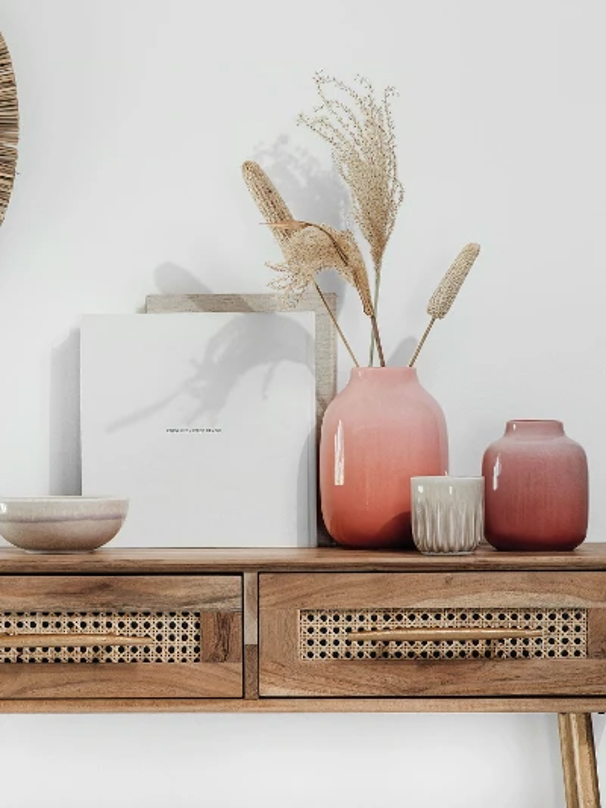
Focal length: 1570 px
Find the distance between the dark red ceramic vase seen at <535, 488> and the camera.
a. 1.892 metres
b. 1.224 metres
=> a
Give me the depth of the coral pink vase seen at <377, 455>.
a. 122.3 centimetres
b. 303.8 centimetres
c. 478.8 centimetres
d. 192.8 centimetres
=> d
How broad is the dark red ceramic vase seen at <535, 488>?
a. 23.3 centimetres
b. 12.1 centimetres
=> b
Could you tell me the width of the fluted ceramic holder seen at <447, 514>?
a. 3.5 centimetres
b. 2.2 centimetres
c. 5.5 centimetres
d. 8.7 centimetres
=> d
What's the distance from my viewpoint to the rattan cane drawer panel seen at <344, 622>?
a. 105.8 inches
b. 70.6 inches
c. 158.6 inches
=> b
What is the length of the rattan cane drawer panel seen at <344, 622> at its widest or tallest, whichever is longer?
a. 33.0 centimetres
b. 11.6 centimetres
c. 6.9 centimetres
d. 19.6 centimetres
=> a
